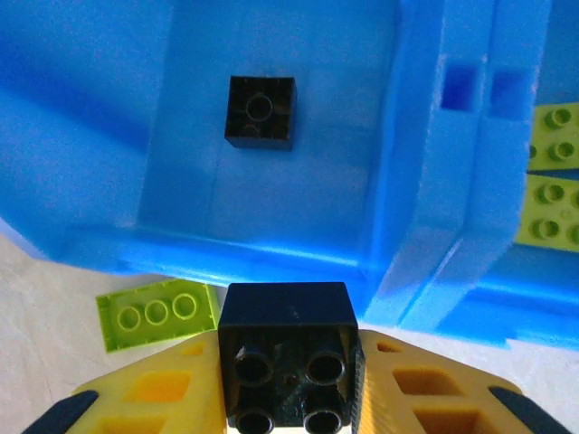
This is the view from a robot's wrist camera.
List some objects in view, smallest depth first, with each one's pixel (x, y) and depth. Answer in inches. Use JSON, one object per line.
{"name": "green toy brick", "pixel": [550, 215], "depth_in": 6.2}
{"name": "green toy brick", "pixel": [555, 142], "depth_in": 6.5}
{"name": "blue plastic bin", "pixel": [529, 294], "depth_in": 6.8}
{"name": "blue plastic bin", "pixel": [386, 80], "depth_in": 7.5}
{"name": "green toy brick", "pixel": [153, 313], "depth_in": 7.5}

